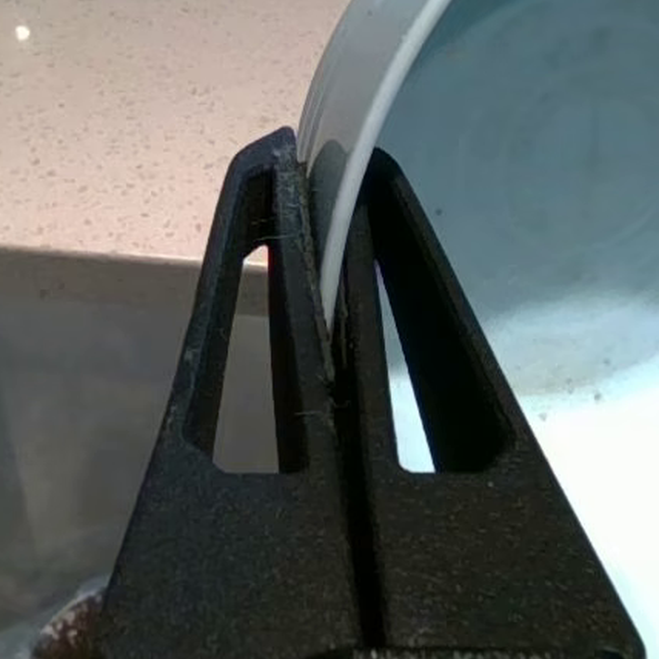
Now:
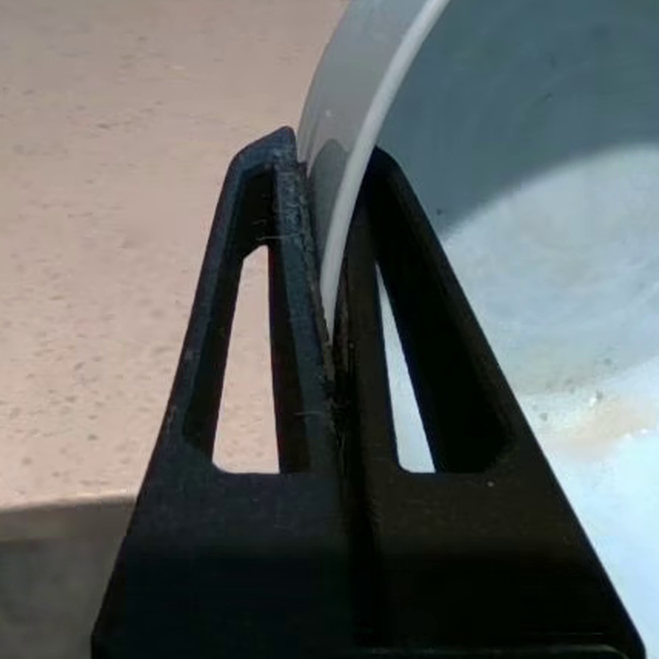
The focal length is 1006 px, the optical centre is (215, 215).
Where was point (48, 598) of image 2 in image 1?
[20, 553]
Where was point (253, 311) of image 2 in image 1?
hidden
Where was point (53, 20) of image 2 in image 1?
out of view
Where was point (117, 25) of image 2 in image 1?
out of view
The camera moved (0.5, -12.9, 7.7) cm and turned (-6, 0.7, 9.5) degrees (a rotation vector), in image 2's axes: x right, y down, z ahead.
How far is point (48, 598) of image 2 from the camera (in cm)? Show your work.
Match in image 1: (20, 553)
Lens distortion: small
Without the rotation = (20, 553) rotated by (6, -0.7, -9.5) degrees = (62, 468)
Disparity in y = 468 - 598 = -130 px
Pixels from centre = 468 - 215 = 253 px
Depth = (focal length × move down - pixels from centre × move ahead) / disparity = (1006 × (-12.9) - 253 × 7.7) / (-130) = (-12977.4 - 1948.1) / (-130) = -14925.5 / (-130) = 114.8 cm
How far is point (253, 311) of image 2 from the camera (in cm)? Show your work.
Match in image 1: hidden, so can't triangulate
Estimated depth ≈ 41.7 cm
